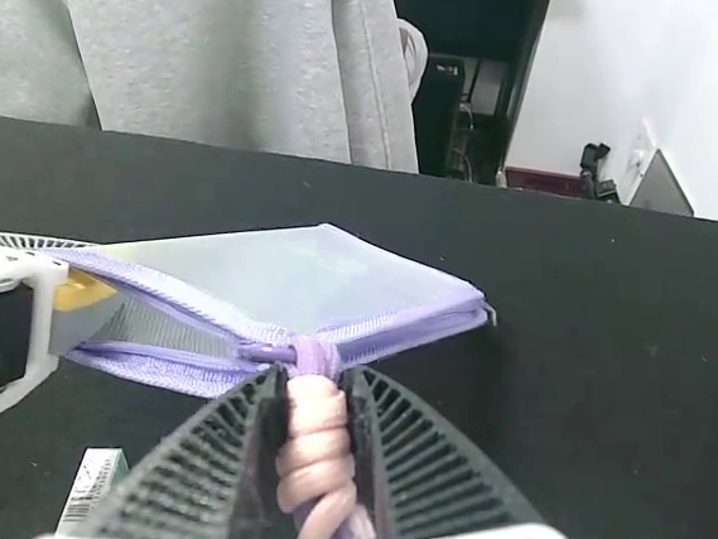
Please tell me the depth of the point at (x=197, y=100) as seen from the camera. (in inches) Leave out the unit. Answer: 28
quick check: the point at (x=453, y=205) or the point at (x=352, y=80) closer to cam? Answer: point at (x=453, y=205)
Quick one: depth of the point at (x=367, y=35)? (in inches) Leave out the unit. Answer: 26
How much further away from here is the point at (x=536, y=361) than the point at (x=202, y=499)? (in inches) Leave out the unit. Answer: 9
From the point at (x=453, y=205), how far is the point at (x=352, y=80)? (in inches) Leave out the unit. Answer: 11
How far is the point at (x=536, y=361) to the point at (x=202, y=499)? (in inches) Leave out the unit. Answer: 10
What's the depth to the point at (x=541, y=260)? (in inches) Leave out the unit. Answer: 16
